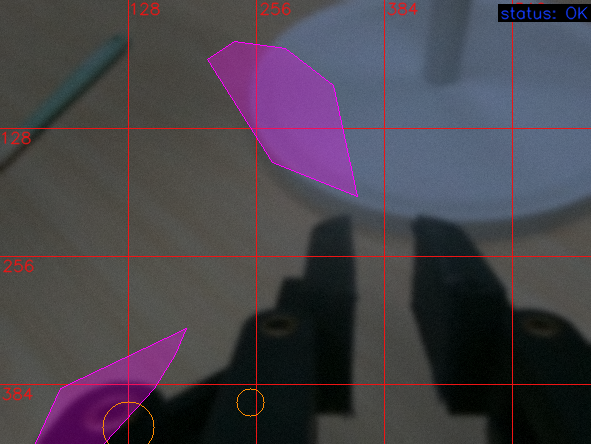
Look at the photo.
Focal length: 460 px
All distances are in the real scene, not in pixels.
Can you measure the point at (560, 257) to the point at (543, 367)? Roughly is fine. About 134 mm
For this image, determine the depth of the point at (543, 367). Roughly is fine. About 59 mm
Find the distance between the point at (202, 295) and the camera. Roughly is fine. About 186 mm
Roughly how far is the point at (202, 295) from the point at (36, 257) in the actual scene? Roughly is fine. About 81 mm
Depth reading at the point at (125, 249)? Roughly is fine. About 207 mm
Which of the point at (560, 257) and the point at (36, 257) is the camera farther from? The point at (36, 257)
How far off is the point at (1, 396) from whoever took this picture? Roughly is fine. About 171 mm
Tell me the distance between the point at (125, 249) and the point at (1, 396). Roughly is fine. About 68 mm
